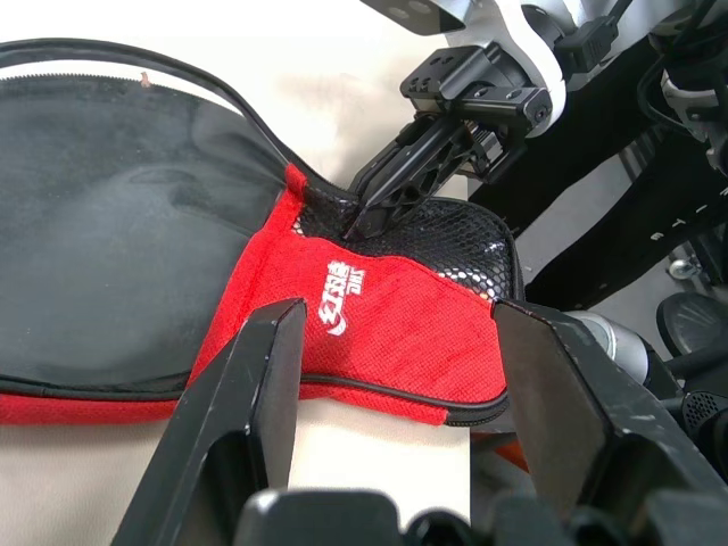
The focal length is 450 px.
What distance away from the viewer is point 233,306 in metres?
0.163

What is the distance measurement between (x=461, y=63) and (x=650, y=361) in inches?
12.56

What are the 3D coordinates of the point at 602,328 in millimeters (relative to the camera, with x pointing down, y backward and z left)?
(40, -340, -182)

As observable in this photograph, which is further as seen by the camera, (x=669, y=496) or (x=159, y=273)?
(x=159, y=273)

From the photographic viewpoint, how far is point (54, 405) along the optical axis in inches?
5.18

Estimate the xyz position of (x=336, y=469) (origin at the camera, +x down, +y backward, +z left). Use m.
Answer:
(0.071, -0.164, 0.010)

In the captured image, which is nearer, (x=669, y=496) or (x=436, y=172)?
(x=669, y=496)

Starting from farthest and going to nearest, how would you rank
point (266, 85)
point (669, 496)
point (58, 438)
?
1. point (266, 85)
2. point (58, 438)
3. point (669, 496)

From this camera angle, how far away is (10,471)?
130 millimetres

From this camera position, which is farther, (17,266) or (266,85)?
(266,85)

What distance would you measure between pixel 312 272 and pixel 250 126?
7.8 cm

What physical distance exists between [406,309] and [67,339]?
0.408ft

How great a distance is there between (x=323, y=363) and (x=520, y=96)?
13.0 cm

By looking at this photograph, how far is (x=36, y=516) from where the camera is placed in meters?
0.127

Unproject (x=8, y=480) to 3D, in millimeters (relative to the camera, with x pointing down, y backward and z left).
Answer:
(60, -129, 104)

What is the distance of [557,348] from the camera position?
0.246 feet

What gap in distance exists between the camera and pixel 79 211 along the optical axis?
0.545 ft

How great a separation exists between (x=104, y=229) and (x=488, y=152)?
0.164 meters

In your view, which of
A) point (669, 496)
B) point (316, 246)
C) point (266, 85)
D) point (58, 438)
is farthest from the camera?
point (266, 85)

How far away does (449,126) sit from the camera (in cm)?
19.7

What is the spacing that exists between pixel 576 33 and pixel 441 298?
0.135 metres

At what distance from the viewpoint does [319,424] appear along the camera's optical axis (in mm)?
170

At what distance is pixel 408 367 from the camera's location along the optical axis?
178 mm
